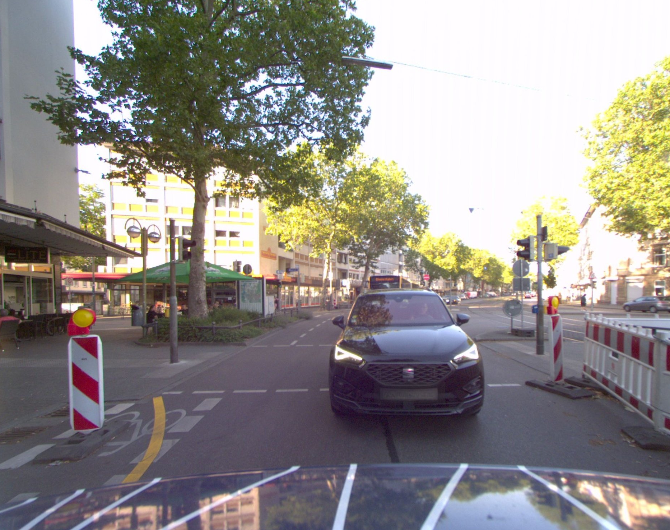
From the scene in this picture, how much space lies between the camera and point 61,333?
52.3ft

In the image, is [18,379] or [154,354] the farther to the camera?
[154,354]

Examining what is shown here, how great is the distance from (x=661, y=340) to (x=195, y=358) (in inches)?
380

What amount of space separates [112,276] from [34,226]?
68.9ft

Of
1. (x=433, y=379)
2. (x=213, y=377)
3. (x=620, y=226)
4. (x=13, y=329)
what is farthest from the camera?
(x=620, y=226)

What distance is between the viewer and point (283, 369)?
7.34 m

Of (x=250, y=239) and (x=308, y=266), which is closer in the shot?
(x=250, y=239)

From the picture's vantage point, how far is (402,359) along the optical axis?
11.4ft

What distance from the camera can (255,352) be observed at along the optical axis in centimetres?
967

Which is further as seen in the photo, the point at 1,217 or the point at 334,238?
the point at 334,238

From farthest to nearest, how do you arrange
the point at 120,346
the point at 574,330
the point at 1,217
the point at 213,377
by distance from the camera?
the point at 120,346, the point at 1,217, the point at 213,377, the point at 574,330

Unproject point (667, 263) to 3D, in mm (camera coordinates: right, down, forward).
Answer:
(38758, -262, 36027)

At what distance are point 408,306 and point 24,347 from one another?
12848 millimetres

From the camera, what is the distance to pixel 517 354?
26.6 ft

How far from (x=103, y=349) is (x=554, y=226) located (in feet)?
191

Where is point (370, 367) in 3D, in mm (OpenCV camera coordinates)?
(370, 1062, 3282)

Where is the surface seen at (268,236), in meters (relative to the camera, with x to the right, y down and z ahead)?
(-6.84, -2.82, 35.14)

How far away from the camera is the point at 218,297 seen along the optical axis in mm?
31692

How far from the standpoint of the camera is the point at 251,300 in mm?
16698

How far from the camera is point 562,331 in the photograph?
15.4 ft

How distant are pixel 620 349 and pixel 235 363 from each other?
7673 mm

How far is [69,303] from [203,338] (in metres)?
21.5

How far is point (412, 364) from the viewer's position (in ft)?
11.1
